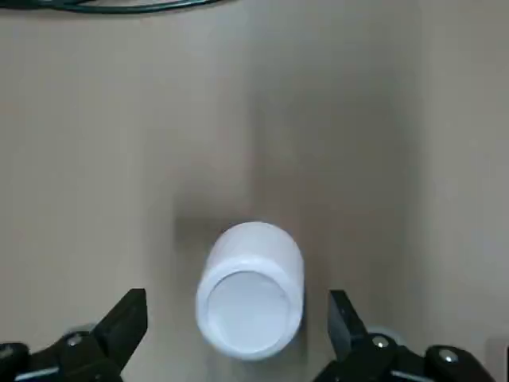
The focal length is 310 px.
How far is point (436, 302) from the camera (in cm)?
23.6
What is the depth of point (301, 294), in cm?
16.3
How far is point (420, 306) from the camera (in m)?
0.24
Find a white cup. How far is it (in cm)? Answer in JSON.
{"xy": [250, 296], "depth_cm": 15.7}
